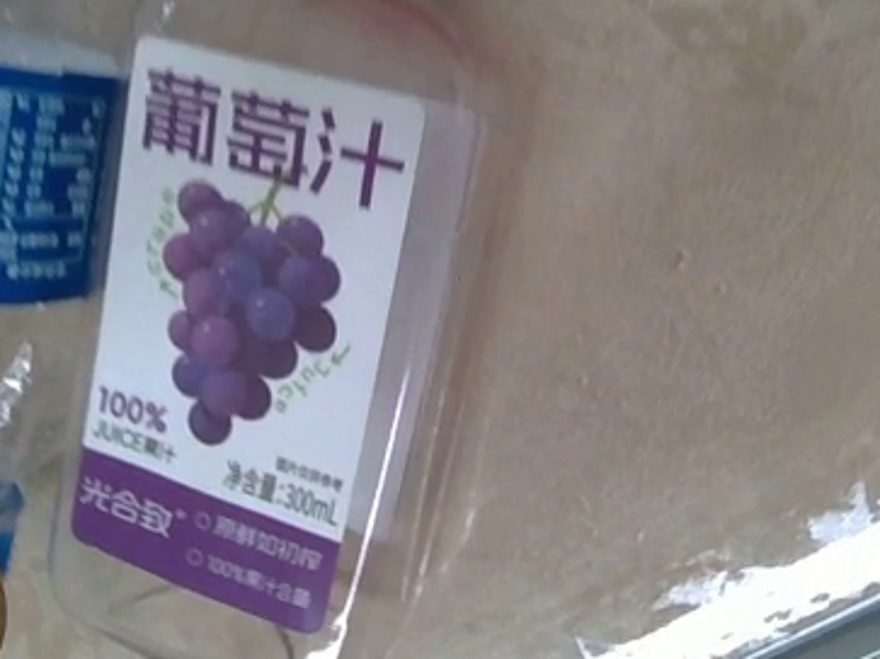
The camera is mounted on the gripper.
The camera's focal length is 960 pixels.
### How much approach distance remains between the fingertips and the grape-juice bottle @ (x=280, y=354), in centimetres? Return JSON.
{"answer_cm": 6.3}

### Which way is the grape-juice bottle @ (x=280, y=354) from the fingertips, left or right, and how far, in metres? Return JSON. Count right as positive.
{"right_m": -0.032}

